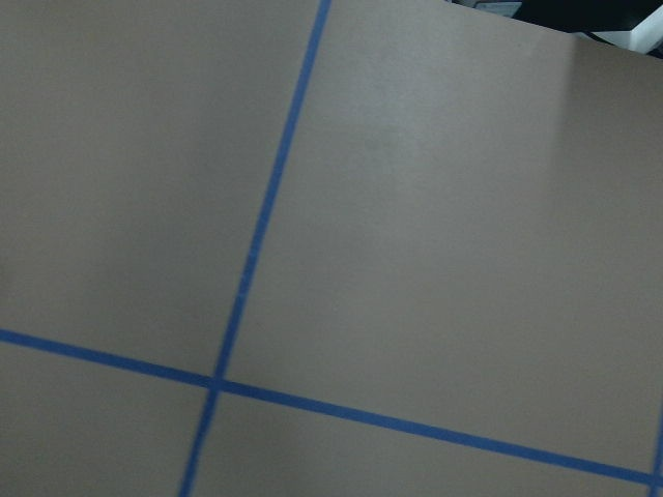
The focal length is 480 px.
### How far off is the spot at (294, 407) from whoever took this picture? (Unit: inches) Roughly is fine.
around 16 in

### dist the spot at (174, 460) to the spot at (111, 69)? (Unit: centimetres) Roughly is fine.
around 35 cm

